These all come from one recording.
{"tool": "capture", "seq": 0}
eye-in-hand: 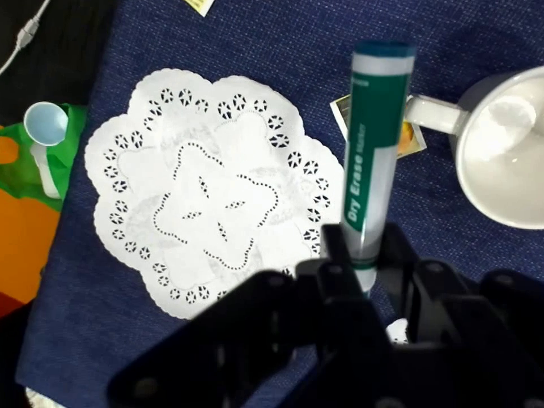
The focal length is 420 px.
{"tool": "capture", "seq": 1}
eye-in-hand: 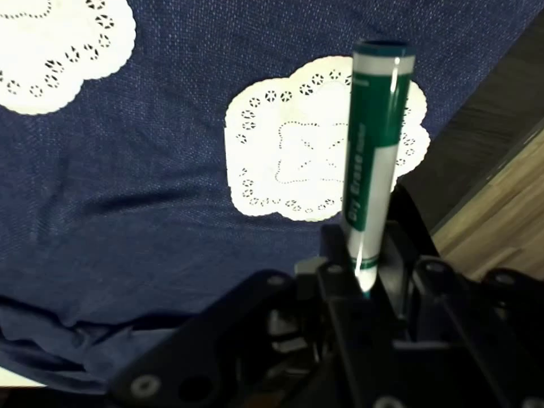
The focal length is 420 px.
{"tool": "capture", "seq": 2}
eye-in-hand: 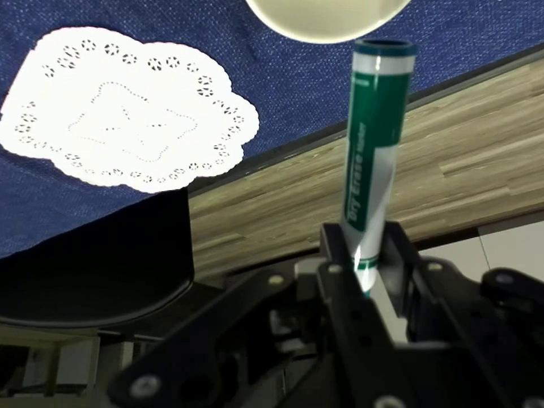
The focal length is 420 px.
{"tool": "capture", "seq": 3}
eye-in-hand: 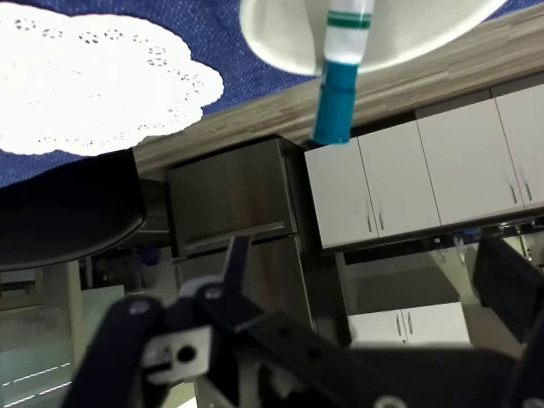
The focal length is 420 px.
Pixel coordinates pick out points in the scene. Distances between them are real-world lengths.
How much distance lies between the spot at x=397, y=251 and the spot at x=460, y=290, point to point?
60.6cm
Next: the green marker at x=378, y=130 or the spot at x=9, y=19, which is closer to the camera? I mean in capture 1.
the green marker at x=378, y=130
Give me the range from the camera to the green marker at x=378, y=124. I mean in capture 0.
13.1cm
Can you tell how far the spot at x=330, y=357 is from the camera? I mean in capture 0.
9.3cm
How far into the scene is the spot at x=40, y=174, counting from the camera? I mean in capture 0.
110.2cm
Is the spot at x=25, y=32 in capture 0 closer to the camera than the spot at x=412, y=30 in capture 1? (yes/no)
no
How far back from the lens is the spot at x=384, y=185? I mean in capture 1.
14.7cm
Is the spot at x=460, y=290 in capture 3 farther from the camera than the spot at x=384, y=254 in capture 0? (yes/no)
yes
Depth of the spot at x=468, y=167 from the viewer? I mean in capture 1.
186.7cm
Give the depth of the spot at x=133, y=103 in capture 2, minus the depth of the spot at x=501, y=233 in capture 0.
6.0cm
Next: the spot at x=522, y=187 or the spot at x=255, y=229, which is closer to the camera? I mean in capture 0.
the spot at x=522, y=187
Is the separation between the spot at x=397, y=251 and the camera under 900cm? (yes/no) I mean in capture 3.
yes
